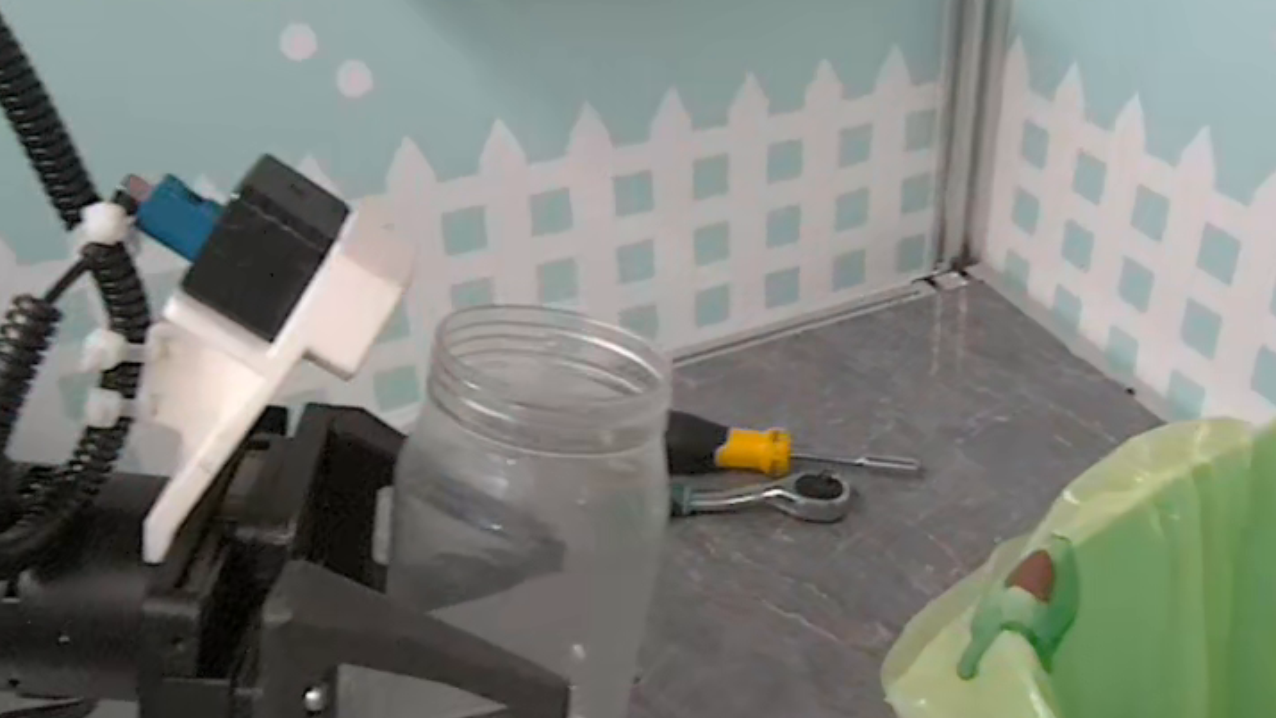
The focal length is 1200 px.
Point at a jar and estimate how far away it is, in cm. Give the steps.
Position in the image: (527, 488)
Edges: (387, 553), (648, 595)
Span in the image = √((648 − 387)² + (595 − 553)²) = 264 px
True span ≈ 7.0 cm
Distance from the camera = focal length × true span / span in the image = 1200 × 7.0 / 264 = 31.8 cm
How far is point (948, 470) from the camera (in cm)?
72.1
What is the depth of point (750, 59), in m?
0.83
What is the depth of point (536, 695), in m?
0.31
